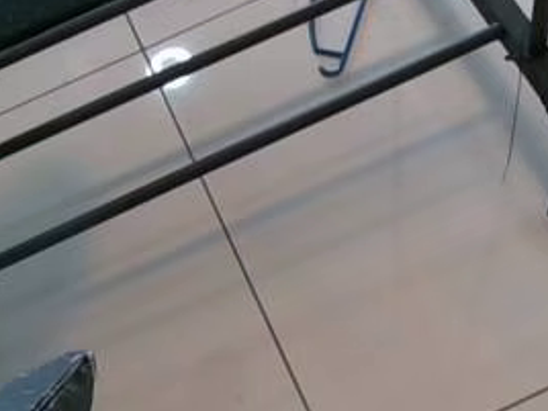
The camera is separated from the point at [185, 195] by 87.1 centimeters.
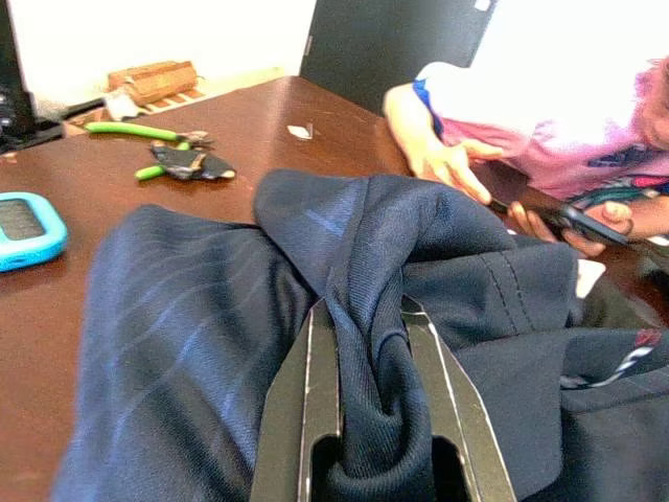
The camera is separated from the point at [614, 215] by 48.2 centimeters.
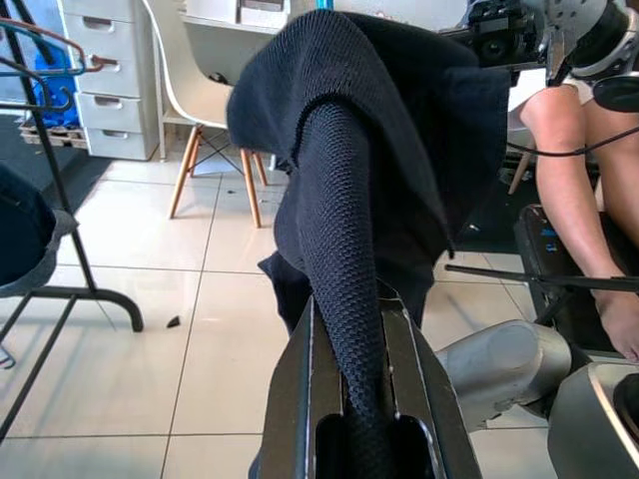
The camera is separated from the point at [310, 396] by 6.5 centimeters.
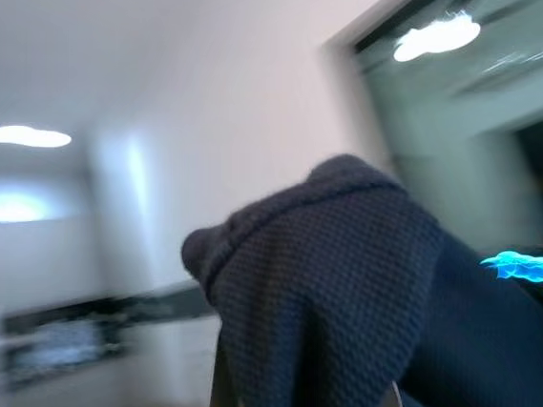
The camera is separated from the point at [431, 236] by 8.3 centimeters.
